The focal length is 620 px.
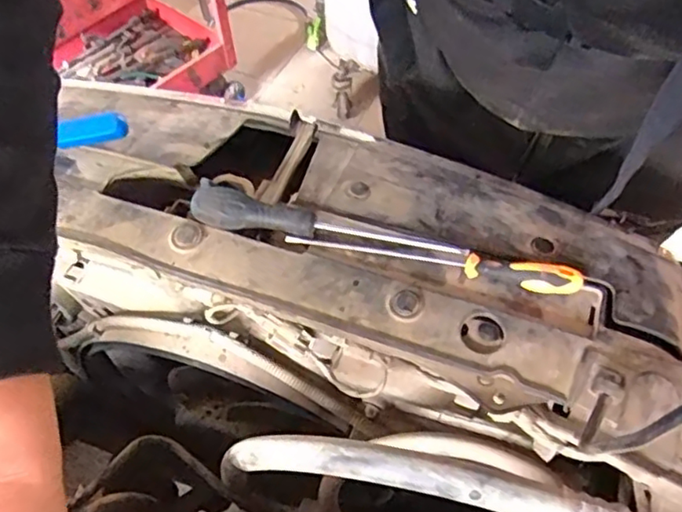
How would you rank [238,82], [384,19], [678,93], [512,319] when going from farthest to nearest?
[238,82] → [384,19] → [512,319] → [678,93]

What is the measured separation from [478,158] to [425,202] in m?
0.20

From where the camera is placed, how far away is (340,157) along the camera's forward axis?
0.57 metres

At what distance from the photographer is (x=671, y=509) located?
464mm

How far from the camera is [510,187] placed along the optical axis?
549mm

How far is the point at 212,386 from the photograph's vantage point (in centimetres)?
68.3

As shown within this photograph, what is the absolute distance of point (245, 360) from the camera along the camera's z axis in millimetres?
569

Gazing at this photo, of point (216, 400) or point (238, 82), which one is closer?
point (216, 400)

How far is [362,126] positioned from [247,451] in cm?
138.4

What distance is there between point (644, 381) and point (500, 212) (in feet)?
0.56

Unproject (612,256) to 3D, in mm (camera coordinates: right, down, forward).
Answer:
(215, 0, 497)

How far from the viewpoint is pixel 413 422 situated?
0.57 metres

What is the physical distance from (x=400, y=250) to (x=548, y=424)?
17.0 cm

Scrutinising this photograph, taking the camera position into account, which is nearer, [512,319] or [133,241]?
[512,319]

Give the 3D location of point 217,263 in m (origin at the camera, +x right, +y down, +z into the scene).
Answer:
(-0.101, 0.006, 0.500)

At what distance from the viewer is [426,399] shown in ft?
1.81

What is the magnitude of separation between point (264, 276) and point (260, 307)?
2.6 centimetres

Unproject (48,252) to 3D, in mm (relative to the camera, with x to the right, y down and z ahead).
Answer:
(-132, -2, 276)

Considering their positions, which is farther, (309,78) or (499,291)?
(309,78)

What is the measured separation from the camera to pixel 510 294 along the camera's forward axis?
1.574ft

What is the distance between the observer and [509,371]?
438 mm

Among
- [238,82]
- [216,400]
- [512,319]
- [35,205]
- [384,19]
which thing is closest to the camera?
[35,205]

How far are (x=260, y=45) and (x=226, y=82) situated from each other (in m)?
0.29
